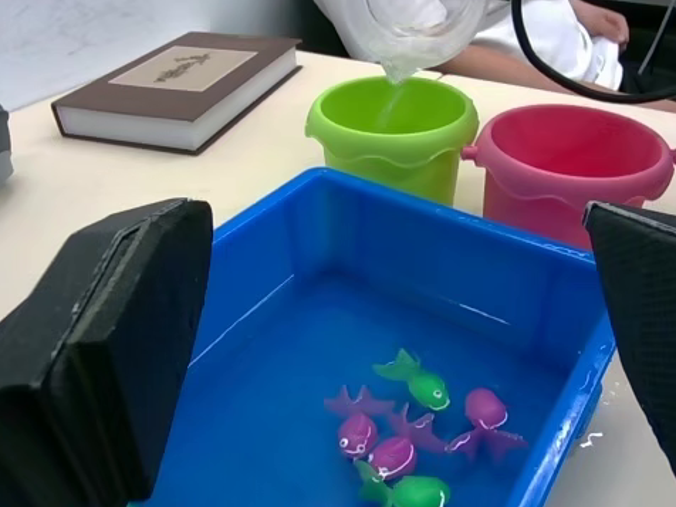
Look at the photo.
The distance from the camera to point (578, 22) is 35.1 in.
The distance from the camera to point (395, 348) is 11.9 in.
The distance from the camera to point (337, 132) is 13.0 in.
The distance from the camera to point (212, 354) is 11.7 in.
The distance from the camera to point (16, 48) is 25.0 in.
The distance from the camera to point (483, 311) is 11.6 in.
